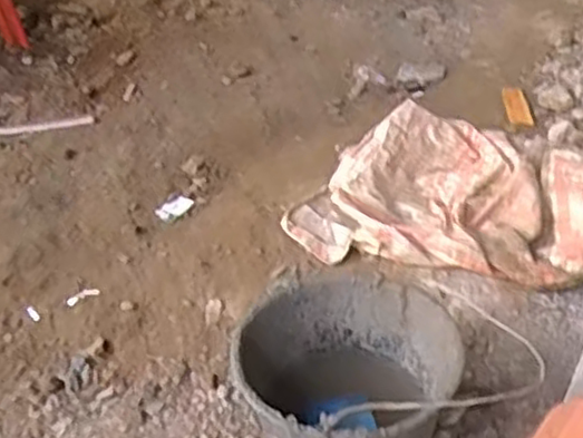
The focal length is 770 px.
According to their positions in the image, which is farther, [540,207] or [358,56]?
[358,56]

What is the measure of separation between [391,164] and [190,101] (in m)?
0.47

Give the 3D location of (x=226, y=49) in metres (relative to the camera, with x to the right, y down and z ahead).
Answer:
(-0.133, -0.352, 1.595)

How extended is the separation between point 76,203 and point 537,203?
754 mm

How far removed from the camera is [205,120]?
1467mm

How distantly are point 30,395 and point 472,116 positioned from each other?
2.913 ft

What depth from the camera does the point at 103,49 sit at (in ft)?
5.28

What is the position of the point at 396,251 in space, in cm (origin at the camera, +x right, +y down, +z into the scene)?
(15.5, 4.7, 113.2)

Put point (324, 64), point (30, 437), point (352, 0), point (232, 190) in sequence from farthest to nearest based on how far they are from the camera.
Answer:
point (352, 0)
point (324, 64)
point (232, 190)
point (30, 437)

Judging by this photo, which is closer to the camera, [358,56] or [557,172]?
[557,172]

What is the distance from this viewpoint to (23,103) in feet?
4.86

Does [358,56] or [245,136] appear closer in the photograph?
[245,136]

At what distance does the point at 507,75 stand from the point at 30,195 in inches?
36.77

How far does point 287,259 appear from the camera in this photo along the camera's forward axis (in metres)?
1.20

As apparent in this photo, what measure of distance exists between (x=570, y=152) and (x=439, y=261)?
36.7cm

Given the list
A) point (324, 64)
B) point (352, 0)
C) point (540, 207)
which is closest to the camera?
point (540, 207)

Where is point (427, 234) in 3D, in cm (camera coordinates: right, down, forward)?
(20.2, 2.3, 113.3)

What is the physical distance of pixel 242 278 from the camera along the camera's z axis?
1182 millimetres

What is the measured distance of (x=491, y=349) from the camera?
1050mm

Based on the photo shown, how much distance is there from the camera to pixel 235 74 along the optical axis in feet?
5.06

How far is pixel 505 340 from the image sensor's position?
104.9cm

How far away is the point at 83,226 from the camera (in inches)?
49.71

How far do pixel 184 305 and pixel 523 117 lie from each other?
2.372 feet
